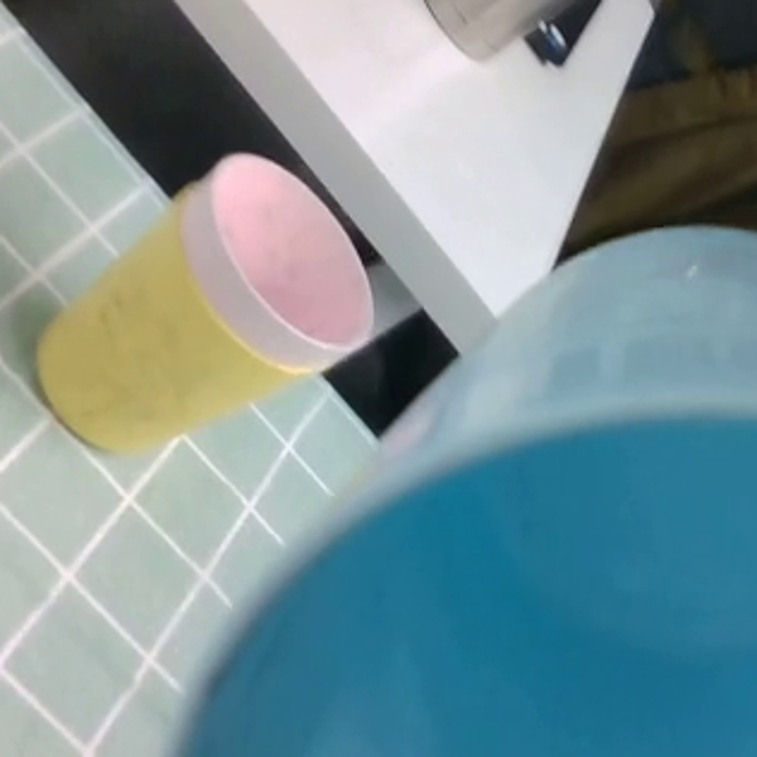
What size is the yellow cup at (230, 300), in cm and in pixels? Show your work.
True span ≈ 11.6 cm
Edge pixels: (72, 430), (332, 218)
Apparent span = √((332 - 72)² + (430 - 218)²) = 335 px
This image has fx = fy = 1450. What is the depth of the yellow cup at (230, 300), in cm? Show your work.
Distance from the camera = focal length × true span / apparent span = 1450 × 11.6 / 335 = 50.2 cm
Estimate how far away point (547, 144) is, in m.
1.111
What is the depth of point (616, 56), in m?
1.438
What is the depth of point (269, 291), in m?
0.517
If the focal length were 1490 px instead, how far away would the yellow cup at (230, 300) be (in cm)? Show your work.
Distance from the camera = focal length × true span / apparent span = 1490 × 11.6 / 335 = 51.6 cm
